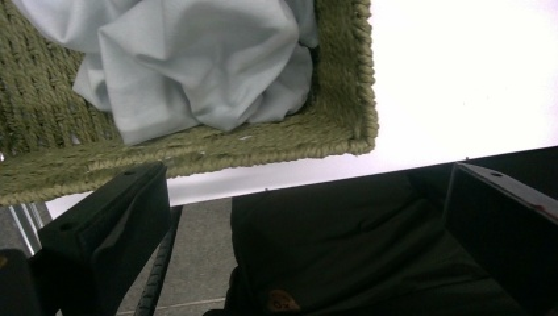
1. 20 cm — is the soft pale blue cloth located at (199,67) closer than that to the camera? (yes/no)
Yes.
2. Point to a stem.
Stem not visible.
